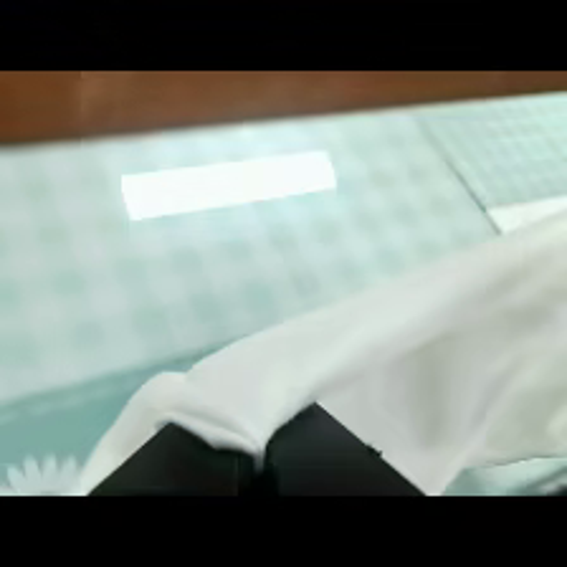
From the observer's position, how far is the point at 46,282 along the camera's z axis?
0.744 m

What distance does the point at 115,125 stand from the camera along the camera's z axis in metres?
0.902

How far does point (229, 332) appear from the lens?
0.781 m

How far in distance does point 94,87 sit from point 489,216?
677mm

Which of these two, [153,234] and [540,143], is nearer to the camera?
[153,234]

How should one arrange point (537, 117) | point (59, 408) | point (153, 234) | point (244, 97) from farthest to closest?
point (537, 117) > point (244, 97) > point (153, 234) > point (59, 408)

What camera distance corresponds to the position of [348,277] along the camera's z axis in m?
0.888

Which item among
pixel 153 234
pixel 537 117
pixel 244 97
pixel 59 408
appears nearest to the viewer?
pixel 59 408

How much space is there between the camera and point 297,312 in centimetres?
82.8

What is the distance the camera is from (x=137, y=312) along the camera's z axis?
75.7cm

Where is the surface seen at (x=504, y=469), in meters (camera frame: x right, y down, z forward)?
(0.314, 0.230, 0.792)

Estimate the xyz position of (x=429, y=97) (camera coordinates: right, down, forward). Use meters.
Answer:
(0.321, -0.382, 1.185)

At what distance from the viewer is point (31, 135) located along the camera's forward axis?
0.842m

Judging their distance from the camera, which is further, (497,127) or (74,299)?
(497,127)

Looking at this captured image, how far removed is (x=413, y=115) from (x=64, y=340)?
0.775 m

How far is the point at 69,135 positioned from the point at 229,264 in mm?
296

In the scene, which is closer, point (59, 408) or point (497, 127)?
point (59, 408)

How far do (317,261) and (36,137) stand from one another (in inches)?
17.01

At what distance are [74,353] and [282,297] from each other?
28.4cm

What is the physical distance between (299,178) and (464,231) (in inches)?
11.49

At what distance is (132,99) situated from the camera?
0.907 metres

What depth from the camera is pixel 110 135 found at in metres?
0.893

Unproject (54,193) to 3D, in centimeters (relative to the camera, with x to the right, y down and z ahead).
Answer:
(-28.1, -13.4, 81.6)
